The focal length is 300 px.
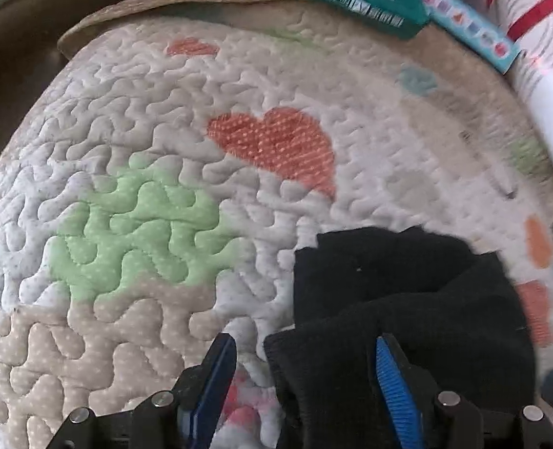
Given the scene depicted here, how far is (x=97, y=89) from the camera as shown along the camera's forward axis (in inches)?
7.00

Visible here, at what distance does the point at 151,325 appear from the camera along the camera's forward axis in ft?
0.404

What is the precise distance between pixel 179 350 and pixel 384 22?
1.244 feet

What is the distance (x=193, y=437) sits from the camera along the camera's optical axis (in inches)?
2.36

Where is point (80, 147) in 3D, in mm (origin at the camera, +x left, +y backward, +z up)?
(122, -153, 51)

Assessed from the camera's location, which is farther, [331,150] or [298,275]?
[331,150]

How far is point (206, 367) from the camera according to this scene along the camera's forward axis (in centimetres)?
8.7

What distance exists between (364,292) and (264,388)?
0.235 feet

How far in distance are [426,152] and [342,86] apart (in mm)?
105

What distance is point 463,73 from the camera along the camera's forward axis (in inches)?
13.32

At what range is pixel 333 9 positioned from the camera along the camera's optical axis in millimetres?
290

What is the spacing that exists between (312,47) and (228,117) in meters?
0.181

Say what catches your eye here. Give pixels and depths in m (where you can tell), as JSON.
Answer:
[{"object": "colourful box", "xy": [468, 26]}, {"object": "heart-patterned quilt", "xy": [151, 187], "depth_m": 0.155}]

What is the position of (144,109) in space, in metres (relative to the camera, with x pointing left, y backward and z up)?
(0.089, -0.178, 0.079)

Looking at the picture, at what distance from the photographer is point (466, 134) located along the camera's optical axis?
0.327 meters

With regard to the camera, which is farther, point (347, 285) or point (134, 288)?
point (347, 285)

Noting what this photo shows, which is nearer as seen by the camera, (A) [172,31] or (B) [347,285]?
(B) [347,285]

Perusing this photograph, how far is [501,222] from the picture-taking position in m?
0.265
